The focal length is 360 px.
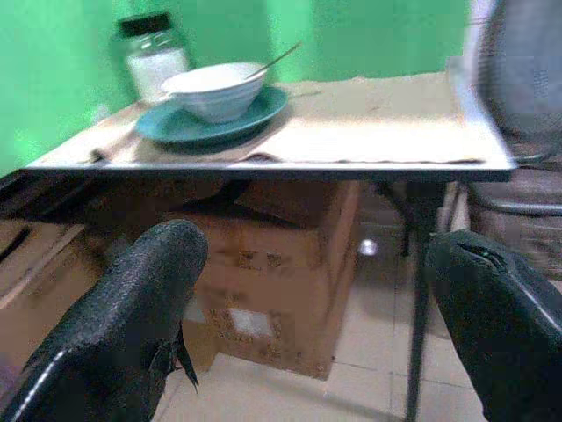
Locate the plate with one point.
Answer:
(212,127)

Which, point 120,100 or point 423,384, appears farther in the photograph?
point 423,384

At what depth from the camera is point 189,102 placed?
49.2 cm

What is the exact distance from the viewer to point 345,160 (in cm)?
39.7

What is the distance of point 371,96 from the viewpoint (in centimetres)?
55.7

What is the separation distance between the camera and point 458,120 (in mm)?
448

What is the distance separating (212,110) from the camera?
503mm

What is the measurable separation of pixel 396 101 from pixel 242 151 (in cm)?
24.9

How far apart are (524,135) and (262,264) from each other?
68.7 centimetres

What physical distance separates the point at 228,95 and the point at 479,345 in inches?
18.26

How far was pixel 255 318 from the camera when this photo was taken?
83.5 centimetres

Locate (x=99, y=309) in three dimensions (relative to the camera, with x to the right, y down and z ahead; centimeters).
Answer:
(-3.2, 1.7, 6.2)

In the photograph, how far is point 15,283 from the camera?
57.0 cm

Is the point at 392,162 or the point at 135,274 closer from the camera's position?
the point at 135,274

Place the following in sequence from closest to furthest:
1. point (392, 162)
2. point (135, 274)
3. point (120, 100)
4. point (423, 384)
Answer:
point (135, 274) < point (392, 162) < point (120, 100) < point (423, 384)

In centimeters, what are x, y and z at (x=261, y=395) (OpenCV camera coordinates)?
(-5.3, 43.2, 84.2)

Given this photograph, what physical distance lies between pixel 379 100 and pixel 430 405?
66.0 cm

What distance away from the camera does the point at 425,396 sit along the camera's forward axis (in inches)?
31.29
